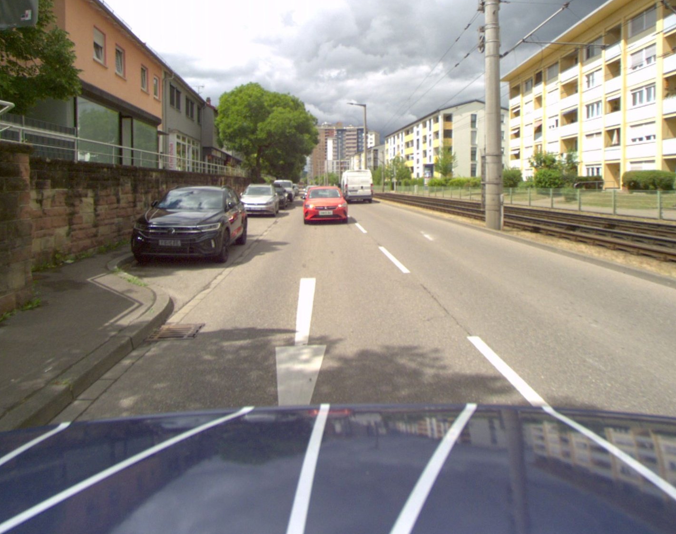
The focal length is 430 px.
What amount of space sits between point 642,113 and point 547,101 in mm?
15565

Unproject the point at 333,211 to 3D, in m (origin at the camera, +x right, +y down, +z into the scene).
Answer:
(-0.19, -2.12, 16.11)

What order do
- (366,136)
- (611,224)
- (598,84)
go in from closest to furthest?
(611,224) < (598,84) < (366,136)

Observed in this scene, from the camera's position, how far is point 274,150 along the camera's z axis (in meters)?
28.7

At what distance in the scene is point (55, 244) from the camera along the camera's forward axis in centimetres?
740

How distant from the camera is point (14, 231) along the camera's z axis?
4674 millimetres

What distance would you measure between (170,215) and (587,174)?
129 feet

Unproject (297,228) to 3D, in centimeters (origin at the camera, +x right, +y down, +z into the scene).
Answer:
(-157, -153, 1644)

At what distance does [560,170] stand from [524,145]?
18061 millimetres

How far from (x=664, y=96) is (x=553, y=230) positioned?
2019 centimetres

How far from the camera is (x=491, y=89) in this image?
12468mm

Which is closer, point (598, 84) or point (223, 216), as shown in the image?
point (223, 216)

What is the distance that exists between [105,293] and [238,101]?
26.9 metres

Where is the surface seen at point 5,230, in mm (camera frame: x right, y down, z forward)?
(-3505, -392, 4473)

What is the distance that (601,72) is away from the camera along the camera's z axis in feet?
112

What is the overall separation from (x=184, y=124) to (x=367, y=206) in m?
13.3

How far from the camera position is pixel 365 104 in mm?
42418

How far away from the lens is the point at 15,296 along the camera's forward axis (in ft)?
15.7

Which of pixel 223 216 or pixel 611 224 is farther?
pixel 611 224

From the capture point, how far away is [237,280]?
7.88m

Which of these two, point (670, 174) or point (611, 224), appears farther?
point (670, 174)

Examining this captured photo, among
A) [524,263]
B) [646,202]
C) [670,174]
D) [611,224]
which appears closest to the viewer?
[524,263]

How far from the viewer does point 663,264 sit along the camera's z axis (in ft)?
29.1
